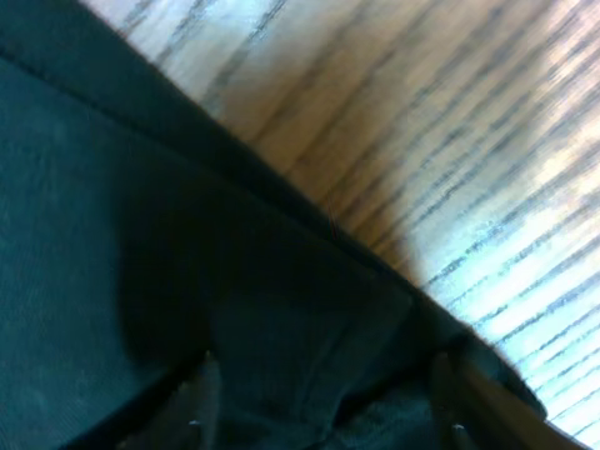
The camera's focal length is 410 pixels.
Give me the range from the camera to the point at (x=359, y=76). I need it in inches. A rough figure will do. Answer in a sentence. The point at (x=359, y=76) sits about 3 inches away.
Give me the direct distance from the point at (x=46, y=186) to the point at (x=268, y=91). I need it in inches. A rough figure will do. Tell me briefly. About 2 inches, straight-line.
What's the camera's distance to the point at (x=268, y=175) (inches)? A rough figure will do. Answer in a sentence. It's roughly 3 inches from the lens.
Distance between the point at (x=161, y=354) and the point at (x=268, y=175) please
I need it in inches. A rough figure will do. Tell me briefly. Approximately 2 inches.
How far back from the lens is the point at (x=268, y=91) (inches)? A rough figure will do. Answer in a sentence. Its depth is about 3 inches.
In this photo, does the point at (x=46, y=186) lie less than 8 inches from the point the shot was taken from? yes
